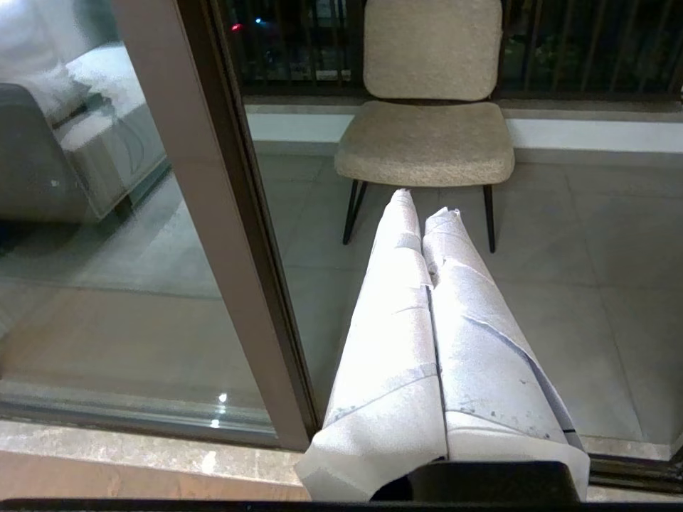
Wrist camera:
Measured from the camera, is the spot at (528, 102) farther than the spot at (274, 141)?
no
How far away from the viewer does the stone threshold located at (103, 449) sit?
4.0 feet
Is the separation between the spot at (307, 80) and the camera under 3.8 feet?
no
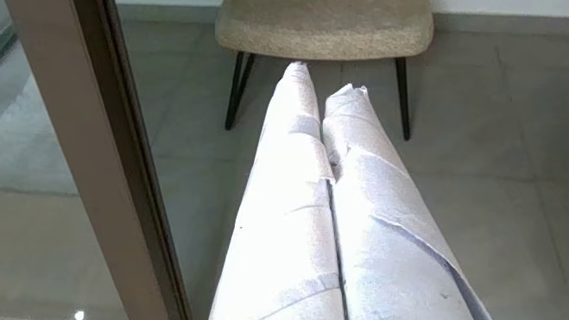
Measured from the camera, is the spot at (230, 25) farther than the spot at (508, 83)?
no
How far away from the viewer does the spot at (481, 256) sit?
4.6 feet
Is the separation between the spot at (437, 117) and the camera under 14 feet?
yes
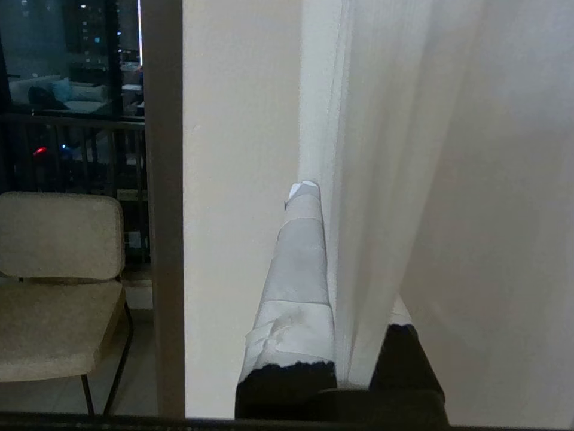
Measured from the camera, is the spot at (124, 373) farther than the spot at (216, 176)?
yes
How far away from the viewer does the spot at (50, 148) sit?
5.8 feet
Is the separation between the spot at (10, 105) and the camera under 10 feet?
yes
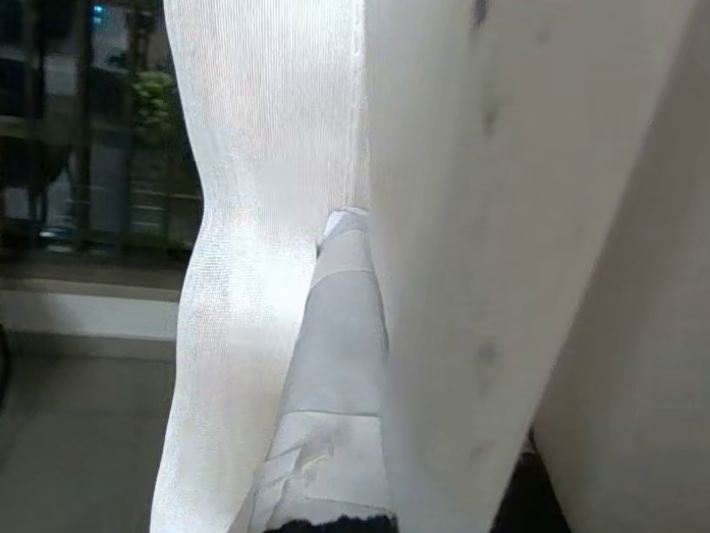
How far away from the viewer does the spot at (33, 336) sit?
5.9 feet
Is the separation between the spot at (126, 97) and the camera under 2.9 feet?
no
